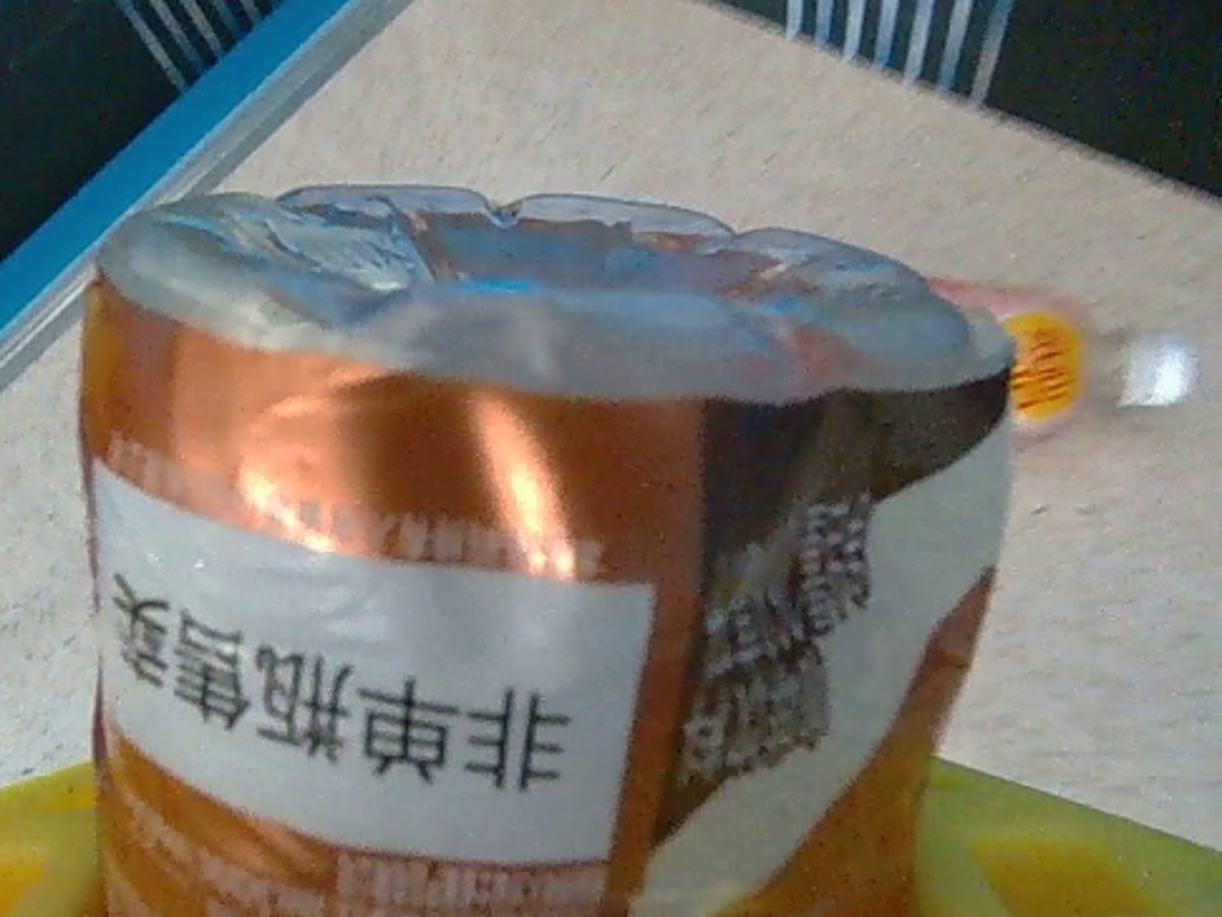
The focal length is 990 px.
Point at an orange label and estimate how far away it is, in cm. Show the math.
Pixel: (1051, 369)
Edges: (1041, 310), (1053, 417)
Span in the image = √((1053 - 1041)² + (417 - 310)²) = 108 px
Physical span ≈ 4.2 cm
Distance = focal length · physical span / span in the image = 990 · 4.2 / 108 = 38.5 cm
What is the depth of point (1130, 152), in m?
0.464
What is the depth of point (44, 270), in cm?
68.0
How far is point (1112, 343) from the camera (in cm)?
37.9
